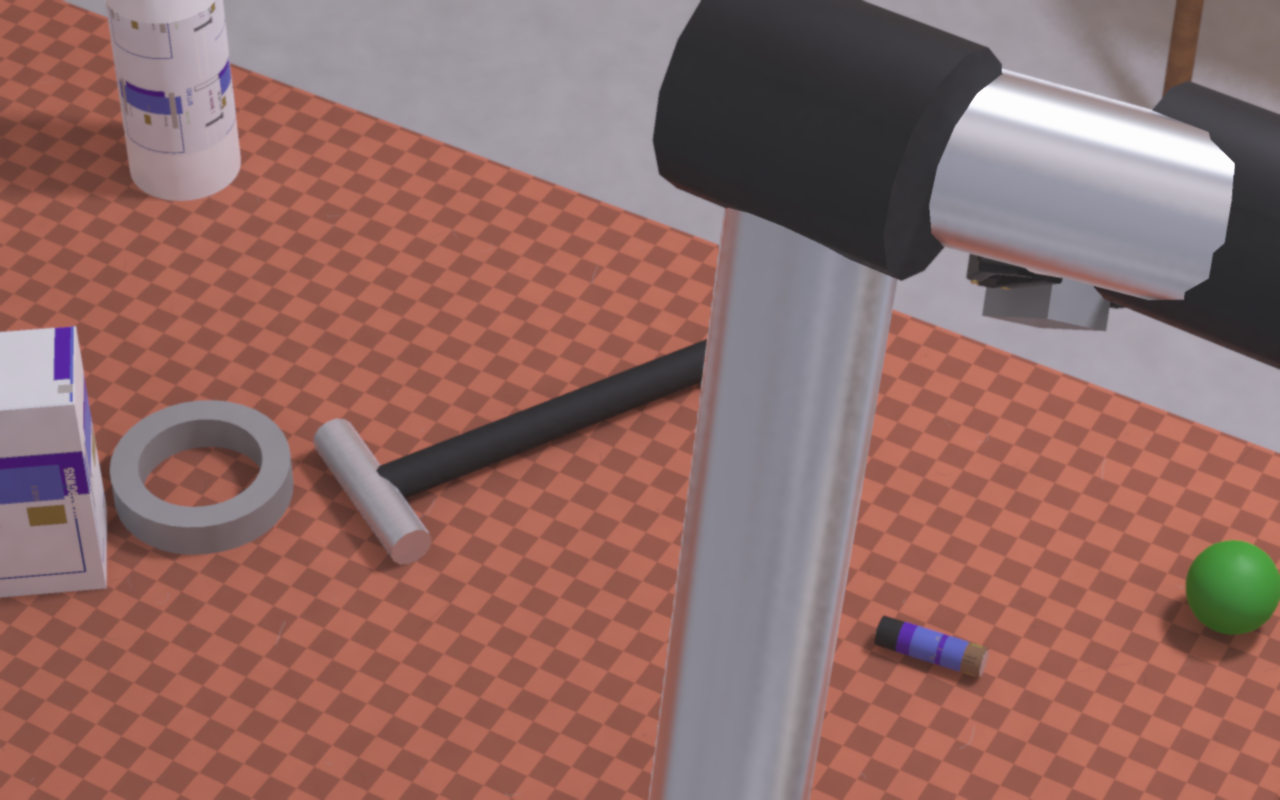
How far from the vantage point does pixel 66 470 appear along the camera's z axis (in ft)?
5.889

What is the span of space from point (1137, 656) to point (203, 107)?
72.2 centimetres

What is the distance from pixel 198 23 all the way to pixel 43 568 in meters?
0.398

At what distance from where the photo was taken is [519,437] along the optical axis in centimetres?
193.1

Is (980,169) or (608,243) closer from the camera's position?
(980,169)

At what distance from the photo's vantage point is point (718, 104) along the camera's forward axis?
1164 mm

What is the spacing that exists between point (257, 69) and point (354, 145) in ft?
4.235

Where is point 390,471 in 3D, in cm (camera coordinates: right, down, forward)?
(-15.2, 4.4, 190.2)

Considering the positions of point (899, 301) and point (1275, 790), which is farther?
point (899, 301)

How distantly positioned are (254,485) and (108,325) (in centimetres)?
20.5

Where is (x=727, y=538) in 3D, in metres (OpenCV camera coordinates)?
(0.036, 0.057, 1.276)

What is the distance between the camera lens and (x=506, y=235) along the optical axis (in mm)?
2100

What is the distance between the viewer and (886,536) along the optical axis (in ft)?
6.229

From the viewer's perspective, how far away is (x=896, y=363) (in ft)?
6.593

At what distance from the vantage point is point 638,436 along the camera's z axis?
77.20 inches

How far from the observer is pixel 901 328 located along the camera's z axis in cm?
203.4
